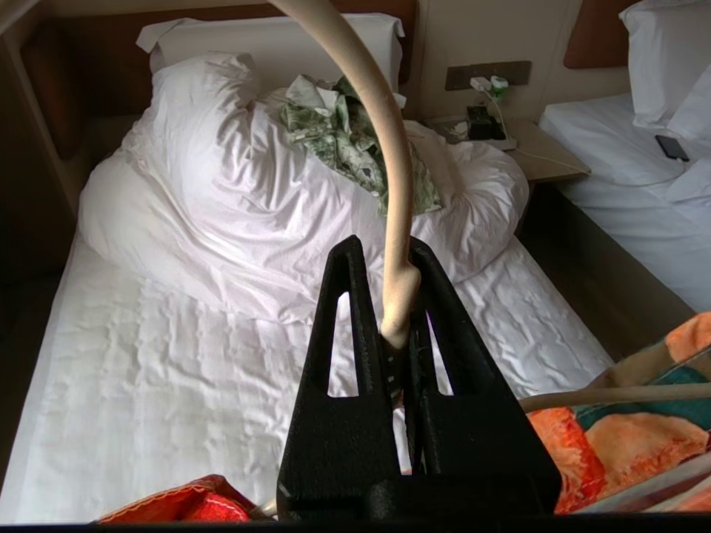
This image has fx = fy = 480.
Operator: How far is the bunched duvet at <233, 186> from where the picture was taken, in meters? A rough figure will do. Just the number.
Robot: 0.94
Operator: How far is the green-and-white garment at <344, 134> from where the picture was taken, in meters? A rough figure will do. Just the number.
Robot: 0.99
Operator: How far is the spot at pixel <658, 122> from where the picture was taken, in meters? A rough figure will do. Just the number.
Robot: 1.79
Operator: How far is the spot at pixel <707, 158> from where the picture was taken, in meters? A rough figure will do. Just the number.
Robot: 1.42
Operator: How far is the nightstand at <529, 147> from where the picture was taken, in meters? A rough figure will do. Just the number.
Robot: 1.96
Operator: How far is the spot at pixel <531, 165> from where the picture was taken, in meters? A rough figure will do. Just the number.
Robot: 1.85
